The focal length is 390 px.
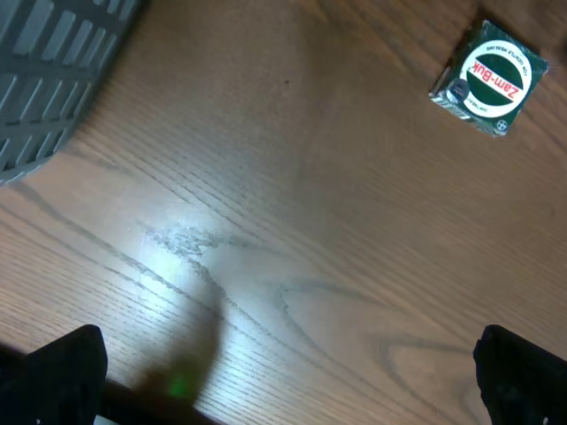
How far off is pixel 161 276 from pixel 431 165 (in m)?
0.254

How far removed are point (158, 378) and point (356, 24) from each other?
1.176 ft

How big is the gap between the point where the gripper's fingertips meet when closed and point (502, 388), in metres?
0.049

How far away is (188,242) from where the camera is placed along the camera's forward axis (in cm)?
33.5

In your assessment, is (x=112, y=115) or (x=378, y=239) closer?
(x=112, y=115)

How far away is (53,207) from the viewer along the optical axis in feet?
1.066

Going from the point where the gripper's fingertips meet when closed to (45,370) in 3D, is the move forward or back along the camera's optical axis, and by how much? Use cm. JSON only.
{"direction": "back", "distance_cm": 1.8}

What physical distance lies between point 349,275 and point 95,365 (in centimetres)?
27.2

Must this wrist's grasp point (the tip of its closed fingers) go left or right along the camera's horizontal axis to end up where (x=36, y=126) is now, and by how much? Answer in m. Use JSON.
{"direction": "left", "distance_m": 0.142}

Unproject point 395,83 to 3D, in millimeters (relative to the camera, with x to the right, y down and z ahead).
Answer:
(90, -105, 308)

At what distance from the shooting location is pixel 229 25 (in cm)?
29.6

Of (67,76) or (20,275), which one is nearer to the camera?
(67,76)

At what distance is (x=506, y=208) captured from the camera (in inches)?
13.14

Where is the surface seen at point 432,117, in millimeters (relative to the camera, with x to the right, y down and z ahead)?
(123, -79, 315)

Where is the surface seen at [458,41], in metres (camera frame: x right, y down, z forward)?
(0.140, -0.136, 0.302)

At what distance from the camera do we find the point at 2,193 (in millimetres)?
321

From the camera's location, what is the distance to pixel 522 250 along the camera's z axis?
343mm

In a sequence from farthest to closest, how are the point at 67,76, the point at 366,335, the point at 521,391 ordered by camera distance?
1. the point at 366,335
2. the point at 67,76
3. the point at 521,391

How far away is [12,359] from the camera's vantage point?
35.2 centimetres

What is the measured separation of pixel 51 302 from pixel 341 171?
0.284 metres

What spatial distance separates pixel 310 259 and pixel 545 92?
0.241 m

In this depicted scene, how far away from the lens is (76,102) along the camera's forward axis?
10.00 inches

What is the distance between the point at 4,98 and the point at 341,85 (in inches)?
8.88

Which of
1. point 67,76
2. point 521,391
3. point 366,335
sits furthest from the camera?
point 366,335

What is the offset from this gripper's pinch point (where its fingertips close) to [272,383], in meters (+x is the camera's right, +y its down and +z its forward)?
(-0.011, 0.130, 0.273)

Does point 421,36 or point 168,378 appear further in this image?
point 168,378

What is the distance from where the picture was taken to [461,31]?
0.301 meters
